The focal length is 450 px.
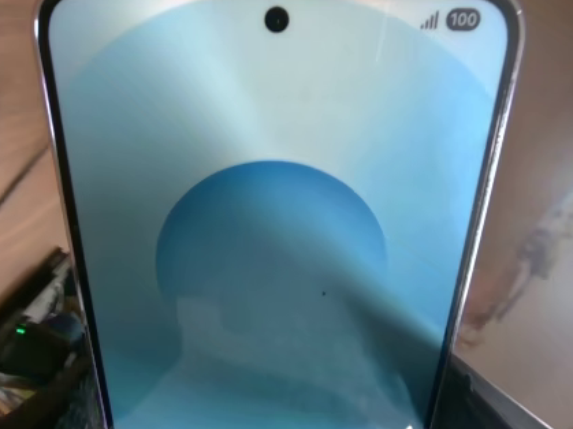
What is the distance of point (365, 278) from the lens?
8.3 cm

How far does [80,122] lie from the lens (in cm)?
7.0

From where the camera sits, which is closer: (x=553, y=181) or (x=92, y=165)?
(x=92, y=165)

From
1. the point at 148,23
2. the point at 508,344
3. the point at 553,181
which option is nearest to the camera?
the point at 148,23

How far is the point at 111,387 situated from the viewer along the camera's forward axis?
89mm

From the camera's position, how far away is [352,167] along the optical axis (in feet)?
0.25

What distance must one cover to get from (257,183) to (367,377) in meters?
0.05

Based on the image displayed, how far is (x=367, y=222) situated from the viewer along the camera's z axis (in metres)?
0.08

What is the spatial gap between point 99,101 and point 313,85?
34 mm

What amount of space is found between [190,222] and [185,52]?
0.093ft

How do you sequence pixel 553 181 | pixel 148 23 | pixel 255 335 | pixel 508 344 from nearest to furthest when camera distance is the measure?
1. pixel 148 23
2. pixel 255 335
3. pixel 553 181
4. pixel 508 344

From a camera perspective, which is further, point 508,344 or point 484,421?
point 508,344

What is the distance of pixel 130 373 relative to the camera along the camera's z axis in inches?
3.48

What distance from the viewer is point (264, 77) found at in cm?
7.0

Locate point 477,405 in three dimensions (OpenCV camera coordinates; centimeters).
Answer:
(3.0, 3.0, 7.1)

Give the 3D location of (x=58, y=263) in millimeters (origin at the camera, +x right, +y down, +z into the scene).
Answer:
(-308, 65, 582)

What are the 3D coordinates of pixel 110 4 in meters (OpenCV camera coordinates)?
(-0.026, -0.031, 0.064)

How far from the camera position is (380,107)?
0.07 metres

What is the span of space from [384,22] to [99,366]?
7.8cm

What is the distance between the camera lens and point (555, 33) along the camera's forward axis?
2.533 ft

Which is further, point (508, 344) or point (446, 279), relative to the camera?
point (508, 344)

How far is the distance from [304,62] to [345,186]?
0.02m

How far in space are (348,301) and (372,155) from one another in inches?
1.12
